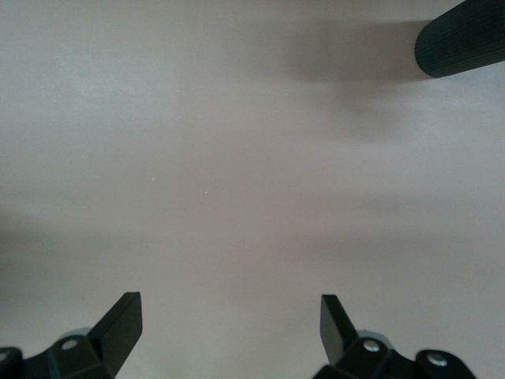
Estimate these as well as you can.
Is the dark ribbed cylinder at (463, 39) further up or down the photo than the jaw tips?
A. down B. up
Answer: B. up
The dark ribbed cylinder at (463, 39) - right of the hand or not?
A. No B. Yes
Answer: B. Yes
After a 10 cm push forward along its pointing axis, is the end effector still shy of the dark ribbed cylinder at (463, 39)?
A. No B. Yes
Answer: B. Yes
